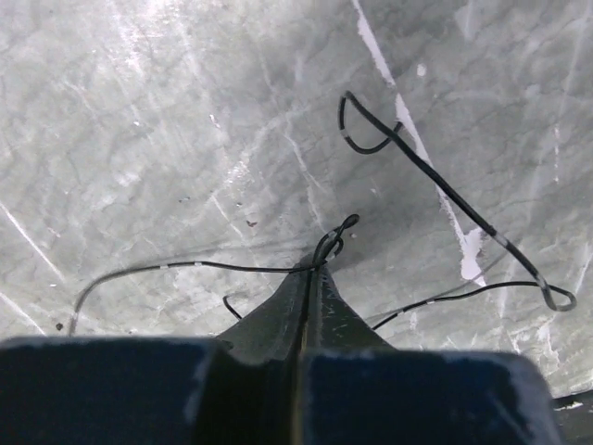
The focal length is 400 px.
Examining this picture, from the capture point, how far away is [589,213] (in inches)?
5.00

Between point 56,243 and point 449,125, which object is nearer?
point 449,125

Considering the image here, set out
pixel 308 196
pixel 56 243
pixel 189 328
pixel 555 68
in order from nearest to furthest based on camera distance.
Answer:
1. pixel 555 68
2. pixel 308 196
3. pixel 56 243
4. pixel 189 328

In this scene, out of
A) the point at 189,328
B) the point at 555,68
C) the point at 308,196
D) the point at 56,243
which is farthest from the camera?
the point at 189,328

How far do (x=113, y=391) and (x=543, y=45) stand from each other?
11.7 cm

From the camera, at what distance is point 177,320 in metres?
0.175

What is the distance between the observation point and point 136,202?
0.137 meters

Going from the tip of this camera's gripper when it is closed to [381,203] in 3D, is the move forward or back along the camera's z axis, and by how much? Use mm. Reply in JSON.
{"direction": "back", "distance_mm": 19}

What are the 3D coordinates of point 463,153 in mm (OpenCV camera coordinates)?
(51, -21, 117)

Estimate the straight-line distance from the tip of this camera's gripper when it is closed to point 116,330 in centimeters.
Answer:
9.5

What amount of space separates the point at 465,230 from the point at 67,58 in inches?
5.11

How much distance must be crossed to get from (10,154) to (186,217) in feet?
0.179

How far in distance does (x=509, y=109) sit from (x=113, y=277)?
0.150 meters

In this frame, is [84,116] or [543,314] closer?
[84,116]

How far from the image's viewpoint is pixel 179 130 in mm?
120

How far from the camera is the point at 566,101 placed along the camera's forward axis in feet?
0.345

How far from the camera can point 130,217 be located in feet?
0.463

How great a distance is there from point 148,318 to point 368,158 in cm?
11.7

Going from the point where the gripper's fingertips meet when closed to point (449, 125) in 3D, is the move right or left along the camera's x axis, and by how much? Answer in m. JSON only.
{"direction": "right", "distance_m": 0.038}

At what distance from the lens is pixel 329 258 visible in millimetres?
147

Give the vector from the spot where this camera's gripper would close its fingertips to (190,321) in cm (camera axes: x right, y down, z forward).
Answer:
(-5.1, 2.4, 2.5)

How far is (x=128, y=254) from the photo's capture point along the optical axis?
5.98 inches

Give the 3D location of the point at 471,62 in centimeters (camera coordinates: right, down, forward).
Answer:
(4.6, -4.2, 10.1)

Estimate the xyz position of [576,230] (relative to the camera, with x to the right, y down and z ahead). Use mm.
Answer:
(98, 3, 132)

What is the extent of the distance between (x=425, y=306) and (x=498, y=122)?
81 millimetres

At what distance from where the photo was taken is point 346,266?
0.490 ft

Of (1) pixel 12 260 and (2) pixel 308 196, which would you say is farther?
(1) pixel 12 260
